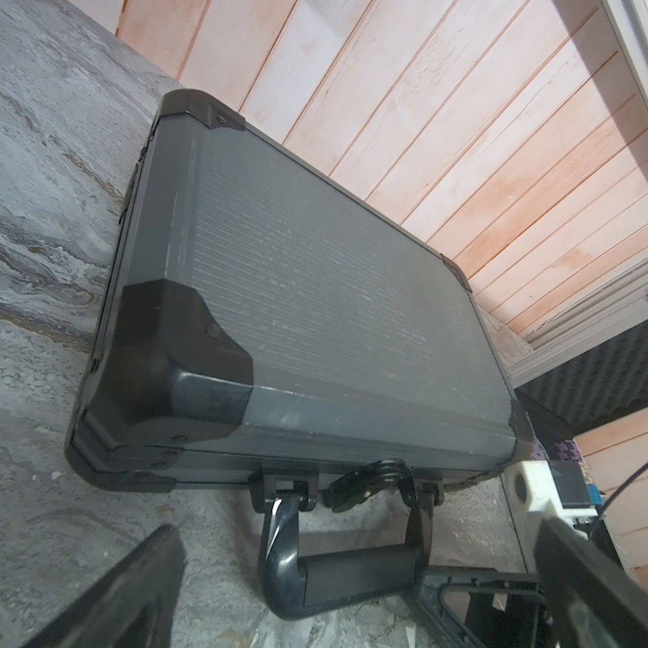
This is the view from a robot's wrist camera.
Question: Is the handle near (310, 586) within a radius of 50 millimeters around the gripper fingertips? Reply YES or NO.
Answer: NO.

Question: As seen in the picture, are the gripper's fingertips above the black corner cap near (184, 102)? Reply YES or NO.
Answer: NO.

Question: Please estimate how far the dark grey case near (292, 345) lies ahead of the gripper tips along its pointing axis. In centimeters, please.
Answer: Approx. 8.6 centimeters.

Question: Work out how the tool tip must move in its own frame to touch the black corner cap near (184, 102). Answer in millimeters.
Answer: Left by 102 millimeters / up by 104 millimeters / forward by 183 millimeters.

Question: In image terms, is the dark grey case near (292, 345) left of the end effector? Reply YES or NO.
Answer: YES.

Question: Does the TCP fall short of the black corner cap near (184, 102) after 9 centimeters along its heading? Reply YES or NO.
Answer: YES.

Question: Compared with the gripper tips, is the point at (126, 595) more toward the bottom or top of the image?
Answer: Bottom.

